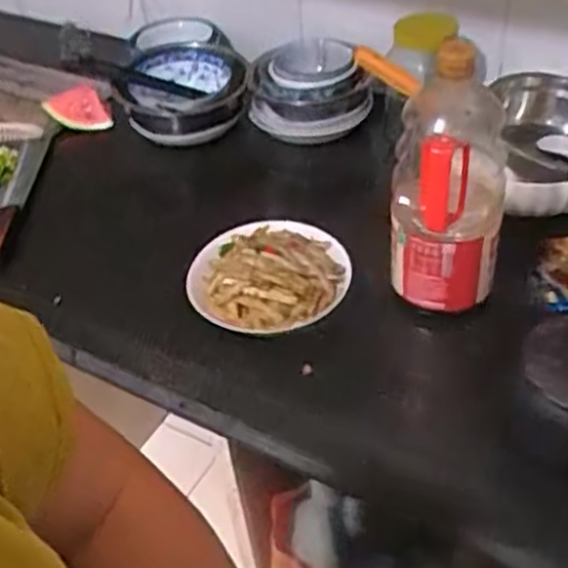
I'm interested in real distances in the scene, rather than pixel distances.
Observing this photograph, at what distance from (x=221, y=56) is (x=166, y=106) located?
0.13 meters

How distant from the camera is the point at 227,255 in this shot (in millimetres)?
875

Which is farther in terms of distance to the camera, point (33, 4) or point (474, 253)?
point (33, 4)

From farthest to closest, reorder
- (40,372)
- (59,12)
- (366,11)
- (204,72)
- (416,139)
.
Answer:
1. (59,12)
2. (204,72)
3. (366,11)
4. (416,139)
5. (40,372)

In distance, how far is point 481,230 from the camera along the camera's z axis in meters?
0.72

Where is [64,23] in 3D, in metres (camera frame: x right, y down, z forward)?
(-0.455, -0.541, 1.552)

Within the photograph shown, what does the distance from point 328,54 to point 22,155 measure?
520mm

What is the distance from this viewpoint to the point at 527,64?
0.97 m

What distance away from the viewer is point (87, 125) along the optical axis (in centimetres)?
120.7

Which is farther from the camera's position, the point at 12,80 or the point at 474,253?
the point at 12,80

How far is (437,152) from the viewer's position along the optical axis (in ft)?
2.28

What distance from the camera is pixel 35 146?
1.24 meters

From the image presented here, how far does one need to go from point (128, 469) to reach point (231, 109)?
0.83 metres

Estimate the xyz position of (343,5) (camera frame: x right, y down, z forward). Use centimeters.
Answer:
(9.0, -42.3, 111.7)

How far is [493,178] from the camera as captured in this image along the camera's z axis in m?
0.82

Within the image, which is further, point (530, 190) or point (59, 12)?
point (59, 12)

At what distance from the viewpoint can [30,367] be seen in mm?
328

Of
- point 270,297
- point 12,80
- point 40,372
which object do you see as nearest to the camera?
point 40,372

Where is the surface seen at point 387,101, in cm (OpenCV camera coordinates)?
(16.7, -29.2, 117.9)

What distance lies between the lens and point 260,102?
43.84 inches

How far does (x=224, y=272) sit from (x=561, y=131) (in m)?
0.47

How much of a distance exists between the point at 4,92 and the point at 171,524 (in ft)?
3.99

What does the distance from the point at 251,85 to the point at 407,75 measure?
0.829 feet
